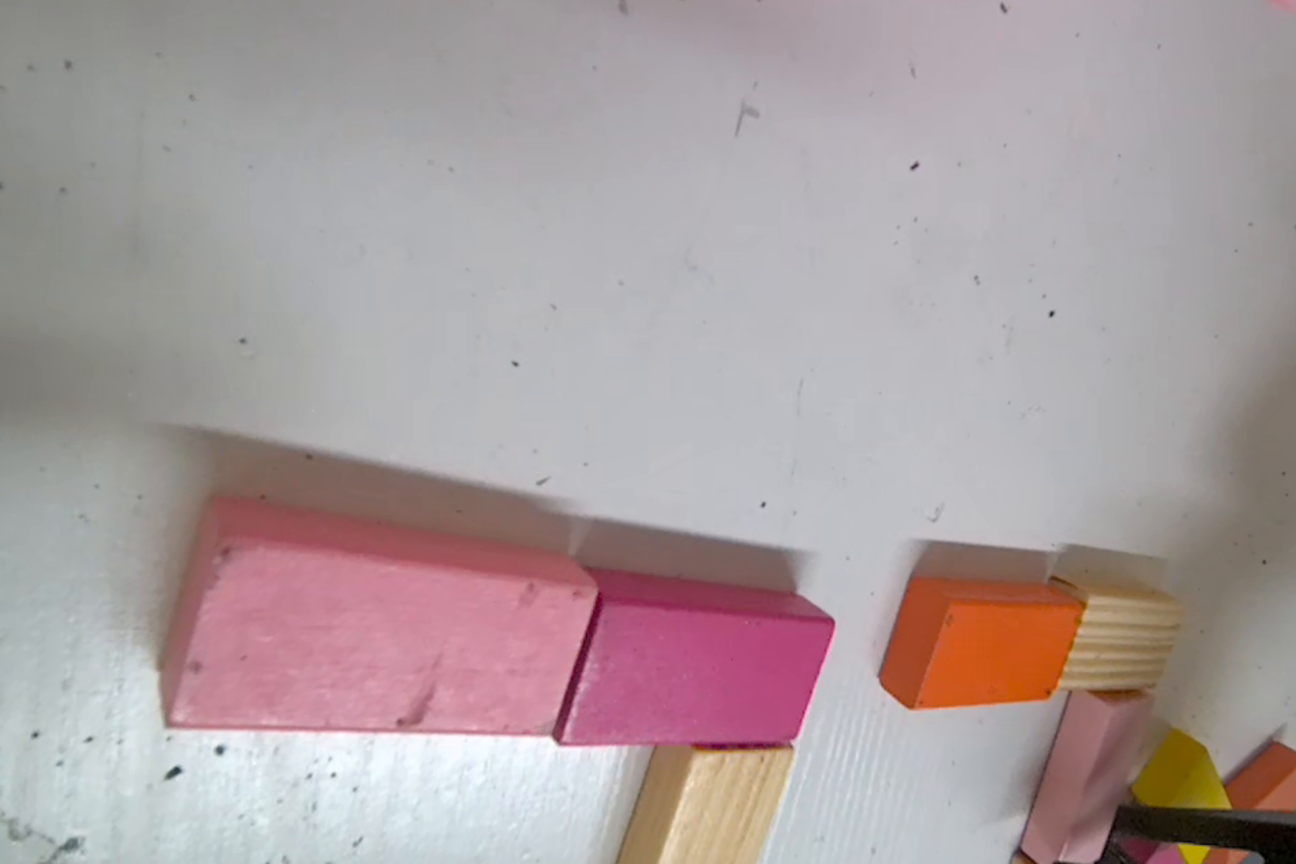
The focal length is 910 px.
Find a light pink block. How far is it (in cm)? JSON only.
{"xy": [1101, 728], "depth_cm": 29.6}
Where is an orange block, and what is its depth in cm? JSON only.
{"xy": [984, 637], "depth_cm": 23.8}
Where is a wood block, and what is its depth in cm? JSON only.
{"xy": [684, 859], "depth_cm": 19.7}
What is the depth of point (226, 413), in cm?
13.2
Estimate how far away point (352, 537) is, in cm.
13.9
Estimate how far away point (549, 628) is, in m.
0.158
